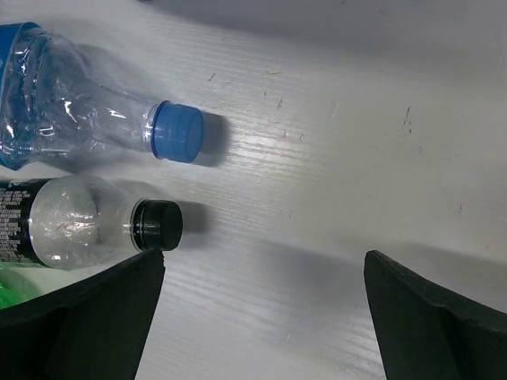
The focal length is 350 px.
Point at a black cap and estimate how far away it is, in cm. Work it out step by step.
Location: (157, 219)
Endpoints: (133, 225), (182, 225)
Size in pixels = 182 − 133 = 49 px
Physical size ≈ 2.9 cm
Depth = focal length × physical size / size in pixels = 350 × 2.9 / 49 = 20.7 cm
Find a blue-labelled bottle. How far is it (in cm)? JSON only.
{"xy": [46, 109], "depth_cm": 19.7}
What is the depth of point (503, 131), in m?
0.17
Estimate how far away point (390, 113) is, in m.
0.19
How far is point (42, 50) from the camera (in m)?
0.20
